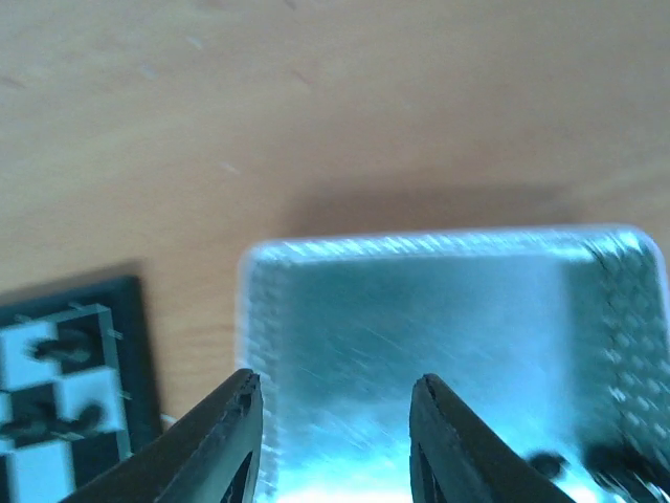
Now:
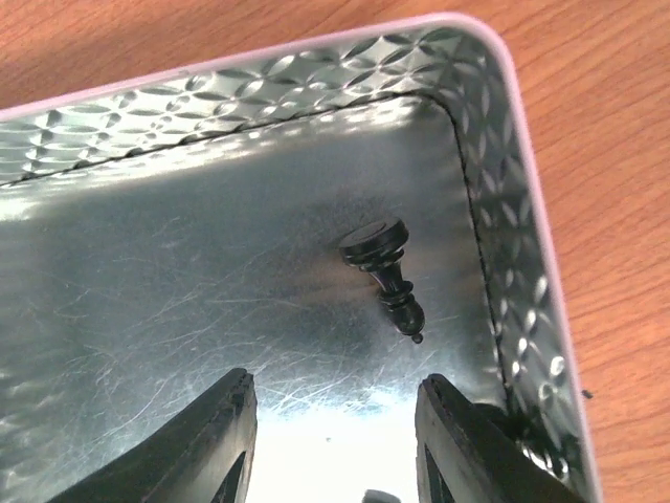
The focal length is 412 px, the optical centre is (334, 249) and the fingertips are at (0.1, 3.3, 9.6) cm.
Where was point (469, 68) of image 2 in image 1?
[630, 250]
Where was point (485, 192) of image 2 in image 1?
[624, 309]
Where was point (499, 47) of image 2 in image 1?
[657, 251]
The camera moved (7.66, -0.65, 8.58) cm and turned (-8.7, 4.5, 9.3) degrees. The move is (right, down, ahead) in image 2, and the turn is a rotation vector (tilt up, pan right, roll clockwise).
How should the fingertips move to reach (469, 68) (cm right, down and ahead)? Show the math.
Same point in image 1: (630, 250)
Lens distortion: small
With the camera's turn undone = (630, 250) rotated by (8.7, -4.5, -9.3) degrees = (580, 145)
Shift in x = 580 - 469 = 111 px
Pixels from centre = 580 - 334 = 246 px
Depth = (focal length * move right - pixels from centre * move ahead) / shift = (412 * 7.66 - 246 * 8.58) / 111 = (3155.92 - 2110.68) / 111 = 1045.24 / 111 = 9.4 cm
Right of the camera = (x - centre x) * depth / focal length = (469 - 334) * 9.4 / 412 = 3.1 cm
Down from the camera = (y - centre y) * depth / focal length = (68 - 249) * 9.4 / 412 = -4.1 cm
Offset = (right, down, depth) - fingertips = (3.1, -4.1, 9.4) - (0.1, 3.3, 9.6) = (3.0, -7.4, -0.2) cm
Between the fingers? no
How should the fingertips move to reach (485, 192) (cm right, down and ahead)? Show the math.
Same point in image 1: (624, 309)
Lens distortion: small
With the camera's turn undone = (624, 309) rotated by (8.7, -4.5, -9.3) degrees = (578, 202)
Shift in x = 578 - 485 = 93 px
Pixels from centre = 578 - 334 = 244 px
Depth = (focal length * move right - pixels from centre * move ahead) / shift = (412 * 7.66 - 244 * 8.58) / 93 = (3155.92 - 2093.52) / 93 = 1062.4 / 93 = 11.4 cm
Right of the camera = (x - centre x) * depth / focal length = (485 - 334) * 11.4 / 412 = 4.2 cm
Down from the camera = (y - centre y) * depth / focal length = (192 - 249) * 11.4 / 412 = -1.6 cm
Offset = (right, down, depth) - fingertips = (4.2, -1.6, 11.4) - (0.1, 3.3, 9.6) = (4.1, -4.9, 1.8) cm
Between the fingers? no
